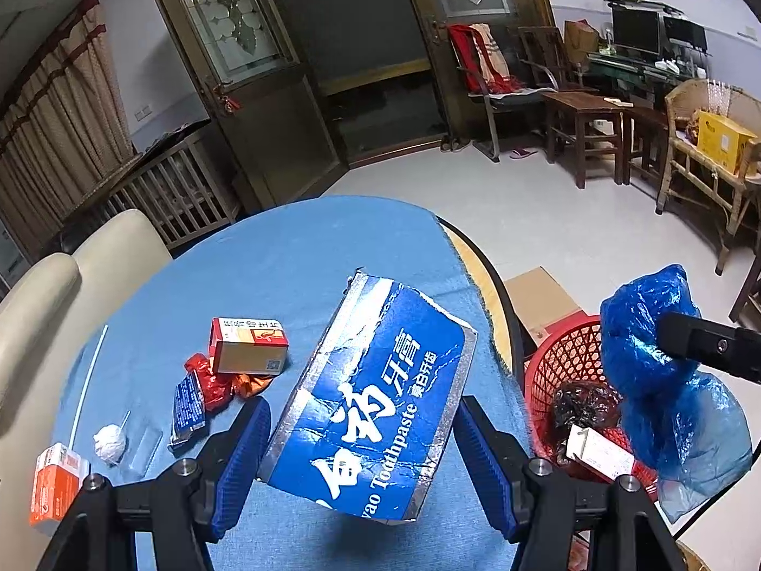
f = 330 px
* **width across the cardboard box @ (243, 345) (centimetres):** 6.1
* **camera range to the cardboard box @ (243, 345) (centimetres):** 33.8
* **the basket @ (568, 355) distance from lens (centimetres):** 37.2
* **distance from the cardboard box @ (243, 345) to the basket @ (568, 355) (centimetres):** 39.8
